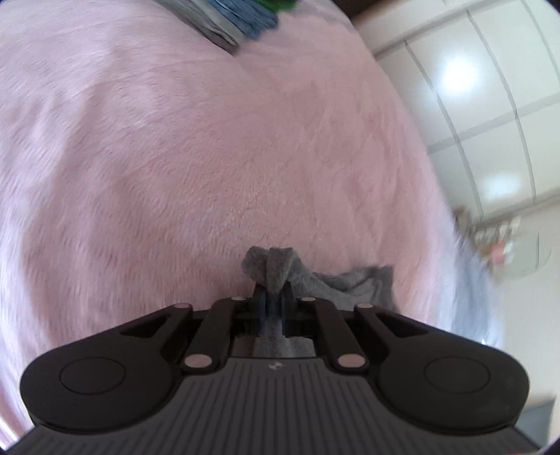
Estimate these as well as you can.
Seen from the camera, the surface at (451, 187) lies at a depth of 71.7 in.
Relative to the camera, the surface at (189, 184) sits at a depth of 7.1 in.
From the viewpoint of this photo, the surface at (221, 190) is 7.9 in away.
